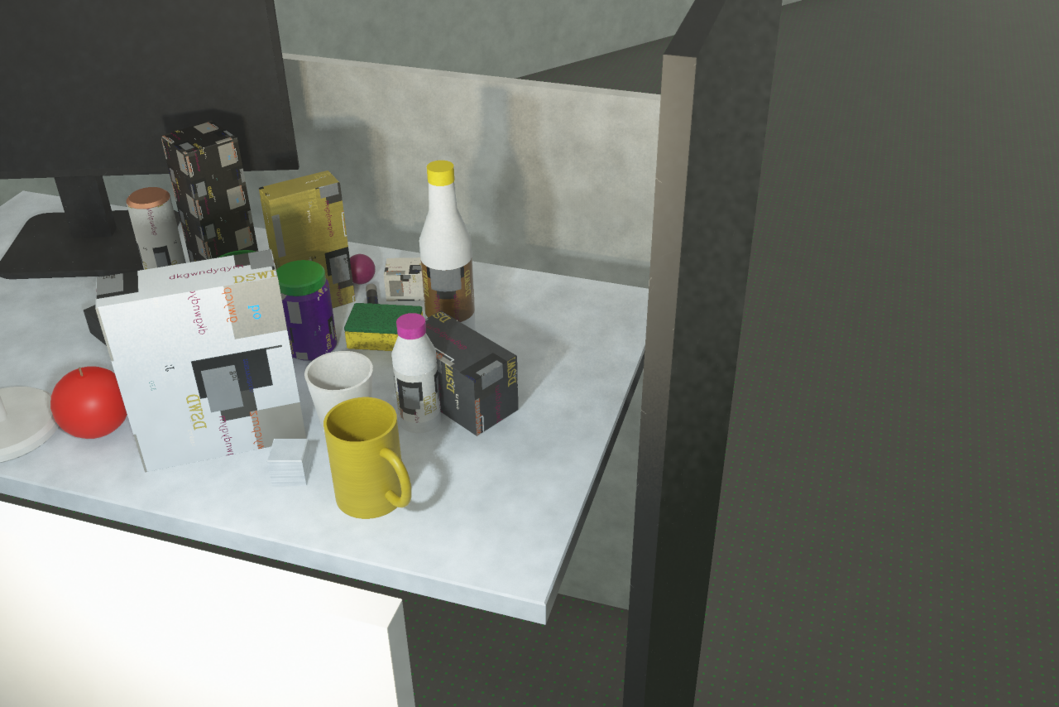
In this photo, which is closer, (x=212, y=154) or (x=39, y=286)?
(x=212, y=154)

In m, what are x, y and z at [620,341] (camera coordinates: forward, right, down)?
(1.316, 0.110, -0.015)

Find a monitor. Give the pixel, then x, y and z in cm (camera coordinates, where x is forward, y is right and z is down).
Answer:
(118, 105), at (139.4, -53.1, -32.0)

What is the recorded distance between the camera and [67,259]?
1470mm

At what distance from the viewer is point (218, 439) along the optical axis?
3.740 feet

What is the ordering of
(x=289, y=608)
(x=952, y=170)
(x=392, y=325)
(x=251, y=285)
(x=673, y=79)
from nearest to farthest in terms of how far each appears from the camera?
(x=289, y=608), (x=673, y=79), (x=251, y=285), (x=392, y=325), (x=952, y=170)

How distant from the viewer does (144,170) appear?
1451mm

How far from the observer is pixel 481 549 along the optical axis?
3.420ft

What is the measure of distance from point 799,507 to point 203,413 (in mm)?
1502

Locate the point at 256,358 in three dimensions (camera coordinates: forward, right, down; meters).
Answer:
(1.098, -0.278, 0.005)

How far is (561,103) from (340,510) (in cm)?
69.5

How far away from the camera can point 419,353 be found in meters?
1.126

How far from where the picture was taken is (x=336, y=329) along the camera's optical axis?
134.5 cm

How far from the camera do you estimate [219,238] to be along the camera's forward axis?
4.450ft

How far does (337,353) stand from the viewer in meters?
1.162

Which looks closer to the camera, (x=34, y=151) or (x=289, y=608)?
(x=289, y=608)

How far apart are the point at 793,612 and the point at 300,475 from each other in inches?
49.43

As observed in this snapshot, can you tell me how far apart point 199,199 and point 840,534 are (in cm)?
148.7

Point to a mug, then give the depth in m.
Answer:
[366, 461], 1.033 m
